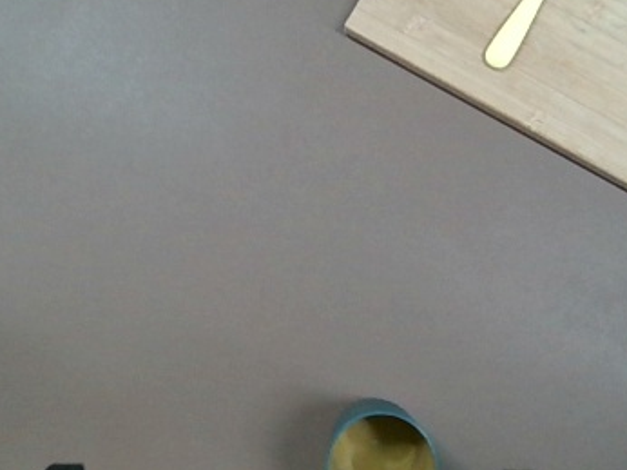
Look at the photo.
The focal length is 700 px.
Operator: how far apart the spot at <495, 97> and the spot at <455, 11>
In meters, please.
Robot: 0.083
Operator: how far between the spot at <352, 325> and the spot at <118, 184>
In meters, please.
Robot: 0.240
Operator: If I'm looking through this camera, how far away is the spot at <455, 11>? In meters, please.
Robot: 0.613
Operator: what depth is the spot at <415, 195> at
In meters, please.
Robot: 0.615
Operator: In this picture, how far from the camera is the spot at <189, 283>? In meters, please.
Robot: 0.614
Operator: Judge whether the spot at <352, 325> lies more than 0.9 m away from the camera. (yes/no)
Robot: No.
Operator: is the spot at <626, 178> closer than 0.5 m to the camera
(yes/no)
Robot: No.
Operator: I'd like the distance from the camera to the spot at <495, 97>. In meters, please.
Robot: 0.605
